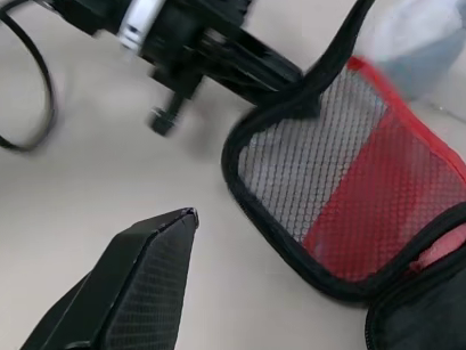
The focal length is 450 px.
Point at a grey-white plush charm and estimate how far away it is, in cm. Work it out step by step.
Position in the image: (430, 33)
Edge pixels: (395, 4), (458, 57)
Apparent size = √((458 - 395)² + (57 - 4)²) = 82 px
Real size ≈ 5.7 cm
Depth = focal length · real size / apparent size = 450 · 5.7 / 82 = 31.3 cm
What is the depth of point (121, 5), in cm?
22.7
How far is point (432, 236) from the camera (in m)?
0.24
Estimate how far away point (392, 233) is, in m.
0.24
